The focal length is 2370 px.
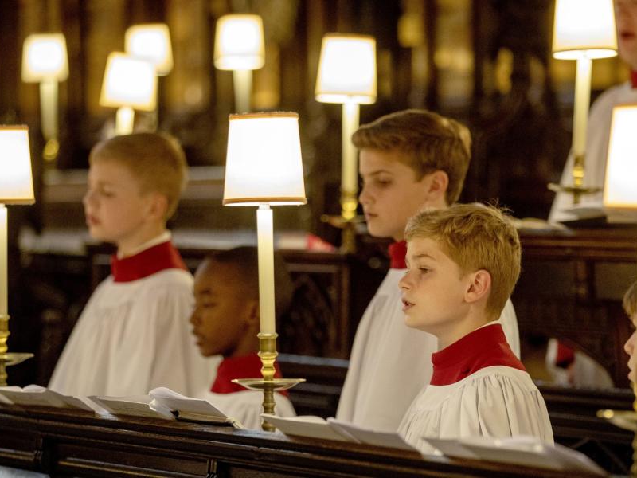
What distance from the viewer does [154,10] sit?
20042mm

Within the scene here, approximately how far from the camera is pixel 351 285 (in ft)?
36.2

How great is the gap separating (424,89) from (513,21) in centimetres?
286

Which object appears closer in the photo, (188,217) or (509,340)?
(509,340)

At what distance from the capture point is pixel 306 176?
15748mm

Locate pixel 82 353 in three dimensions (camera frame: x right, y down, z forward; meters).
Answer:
(-0.96, 0.47, 9.69)

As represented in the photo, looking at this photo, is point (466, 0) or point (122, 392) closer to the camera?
point (122, 392)

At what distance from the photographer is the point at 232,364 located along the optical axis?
26.7 ft

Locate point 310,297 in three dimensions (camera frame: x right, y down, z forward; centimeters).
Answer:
(-4, 28, 1137)

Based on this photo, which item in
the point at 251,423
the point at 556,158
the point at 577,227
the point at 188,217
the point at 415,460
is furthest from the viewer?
the point at 188,217

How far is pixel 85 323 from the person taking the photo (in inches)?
388

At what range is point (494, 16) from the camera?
52.5ft

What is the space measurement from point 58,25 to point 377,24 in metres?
6.20

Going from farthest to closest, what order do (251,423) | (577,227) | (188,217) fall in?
(188,217), (577,227), (251,423)

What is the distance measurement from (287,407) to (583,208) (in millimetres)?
1563

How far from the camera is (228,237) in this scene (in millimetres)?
18415

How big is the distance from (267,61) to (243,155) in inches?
500

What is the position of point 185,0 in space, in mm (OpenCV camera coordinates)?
(-1117, -1997, 19887)

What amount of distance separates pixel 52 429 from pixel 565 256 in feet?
10.9

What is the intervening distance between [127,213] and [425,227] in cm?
334

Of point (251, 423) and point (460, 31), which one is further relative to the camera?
point (460, 31)

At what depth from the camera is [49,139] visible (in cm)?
1588

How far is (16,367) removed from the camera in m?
14.7
